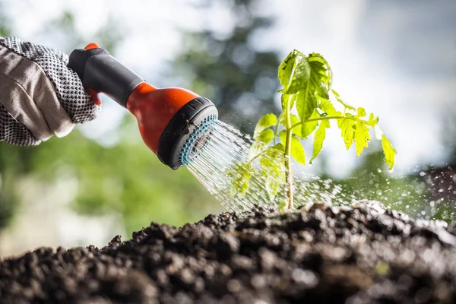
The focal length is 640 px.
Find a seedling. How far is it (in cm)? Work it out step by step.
Pixel: (302, 125)
Edges: (232, 194), (337, 93)
Apparent size = sqrt((337 - 232)^2 + (194 - 93)^2) = 146 px
Real size ≈ 14.2 cm
Depth = focal length * real size / apparent size = 640 * 14.2 / 146 = 62.2 cm
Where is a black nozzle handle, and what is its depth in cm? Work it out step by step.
Pixel: (104, 74)
Edges: (71, 54), (132, 90)
Apparent size = sqrt((132 - 71)^2 + (90 - 54)^2) = 71 px
Real size ≈ 7.2 cm
Depth = focal length * real size / apparent size = 640 * 7.2 / 71 = 64.9 cm
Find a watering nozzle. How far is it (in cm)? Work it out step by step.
Pixel: (150, 106)
Edges: (72, 52), (204, 145)
Apparent size = sqrt((204 - 72)^2 + (145 - 52)^2) = 161 px
Real size ≈ 15.1 cm
Depth = focal length * real size / apparent size = 640 * 15.1 / 161 = 60.0 cm
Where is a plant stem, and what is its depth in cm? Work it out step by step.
Pixel: (289, 156)
Edges: (289, 96), (289, 207)
Apparent size = 207 - 96 = 111 px
Real size ≈ 10.8 cm
Depth = focal length * real size / apparent size = 640 * 10.8 / 111 = 62.3 cm
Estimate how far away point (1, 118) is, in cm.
64.6
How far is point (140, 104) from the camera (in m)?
0.61
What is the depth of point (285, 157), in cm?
62.3
